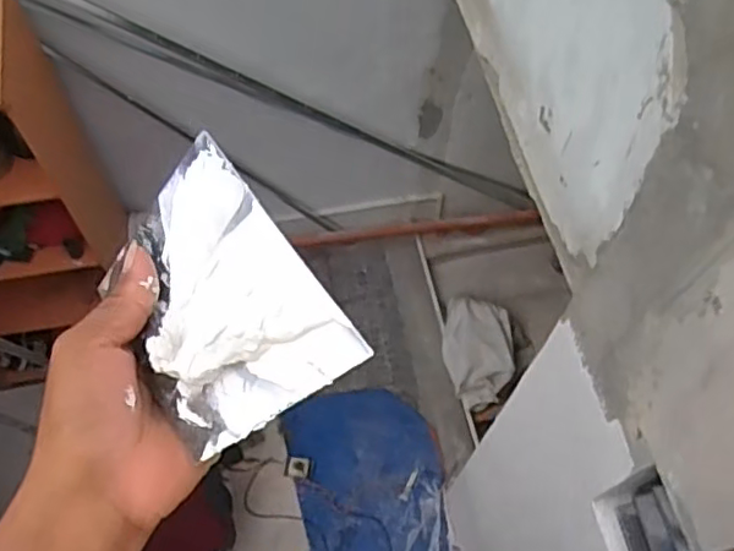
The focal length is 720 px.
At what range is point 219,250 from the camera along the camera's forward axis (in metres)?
0.341

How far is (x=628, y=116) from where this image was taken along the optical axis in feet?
3.501

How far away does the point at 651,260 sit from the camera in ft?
3.550

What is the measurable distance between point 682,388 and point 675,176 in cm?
32.6

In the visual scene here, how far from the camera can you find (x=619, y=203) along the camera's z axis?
1157 mm

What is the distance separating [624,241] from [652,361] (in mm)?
197

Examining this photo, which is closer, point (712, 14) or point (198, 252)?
point (198, 252)

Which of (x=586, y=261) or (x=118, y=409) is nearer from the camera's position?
(x=118, y=409)

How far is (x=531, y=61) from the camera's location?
4.712ft

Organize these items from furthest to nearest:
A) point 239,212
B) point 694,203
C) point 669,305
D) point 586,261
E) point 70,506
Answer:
point 586,261
point 669,305
point 694,203
point 239,212
point 70,506

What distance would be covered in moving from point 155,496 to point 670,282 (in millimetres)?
902

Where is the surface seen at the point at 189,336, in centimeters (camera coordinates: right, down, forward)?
(-8.0, 2.7, 32.2)

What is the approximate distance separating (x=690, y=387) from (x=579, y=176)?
44.4 cm

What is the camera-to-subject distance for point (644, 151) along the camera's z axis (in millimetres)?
1044

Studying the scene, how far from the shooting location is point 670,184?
973 millimetres

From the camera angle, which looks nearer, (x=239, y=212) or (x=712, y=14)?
(x=239, y=212)

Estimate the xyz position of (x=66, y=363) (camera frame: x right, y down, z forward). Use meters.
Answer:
(-0.134, 0.039, 0.320)

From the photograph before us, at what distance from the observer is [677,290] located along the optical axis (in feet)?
3.346

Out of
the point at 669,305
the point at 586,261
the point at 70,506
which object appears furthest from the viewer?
the point at 586,261

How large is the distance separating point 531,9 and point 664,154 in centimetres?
54.1

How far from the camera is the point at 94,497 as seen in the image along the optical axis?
298 mm

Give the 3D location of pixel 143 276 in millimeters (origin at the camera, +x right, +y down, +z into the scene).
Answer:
(-108, 0, 347)

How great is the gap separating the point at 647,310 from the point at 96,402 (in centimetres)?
98.5
